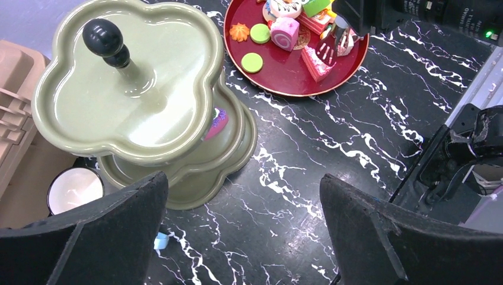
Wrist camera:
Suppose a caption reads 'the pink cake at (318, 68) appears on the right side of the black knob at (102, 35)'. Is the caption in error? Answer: no
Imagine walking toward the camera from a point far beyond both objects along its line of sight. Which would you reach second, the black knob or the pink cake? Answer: the black knob
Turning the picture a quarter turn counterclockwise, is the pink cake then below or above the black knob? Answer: above
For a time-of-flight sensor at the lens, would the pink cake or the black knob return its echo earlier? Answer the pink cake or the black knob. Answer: the black knob
